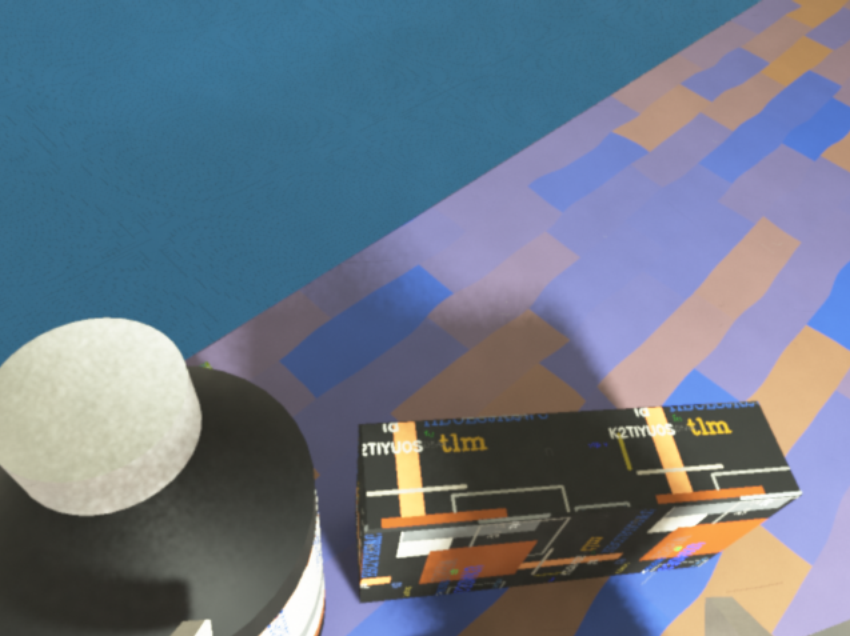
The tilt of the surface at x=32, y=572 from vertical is 36 degrees.
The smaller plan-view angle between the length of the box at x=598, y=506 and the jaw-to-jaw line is 6 degrees.
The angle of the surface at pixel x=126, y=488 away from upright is 0 degrees.
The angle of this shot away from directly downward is 38 degrees.
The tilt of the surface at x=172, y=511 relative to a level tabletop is 54 degrees.
